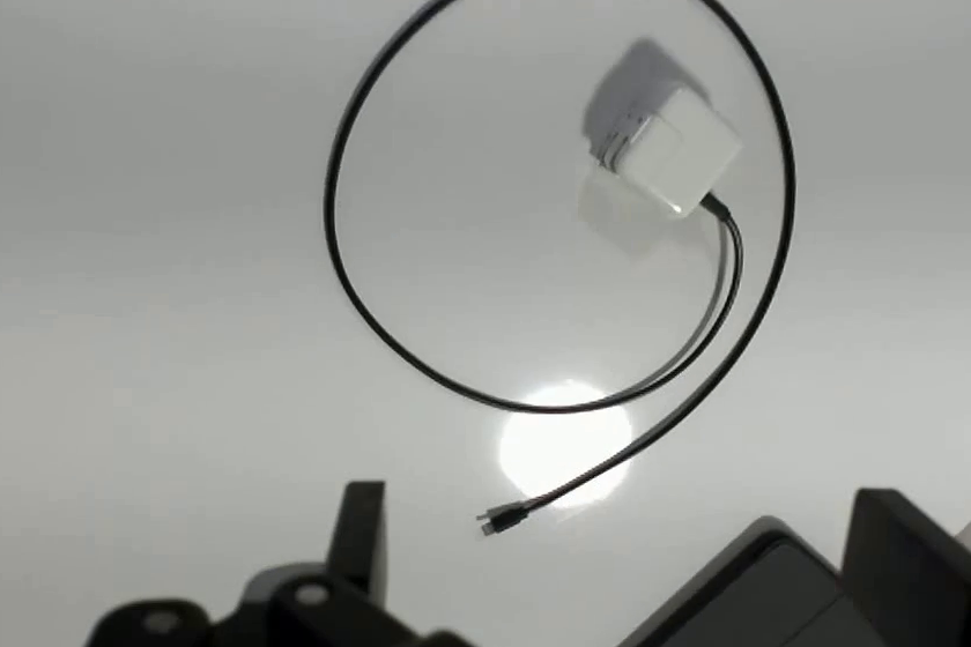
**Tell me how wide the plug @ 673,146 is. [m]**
0.049

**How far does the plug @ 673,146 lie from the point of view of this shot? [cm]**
36.5

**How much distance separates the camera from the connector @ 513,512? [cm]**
46.3

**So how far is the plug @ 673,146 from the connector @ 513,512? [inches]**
8.1

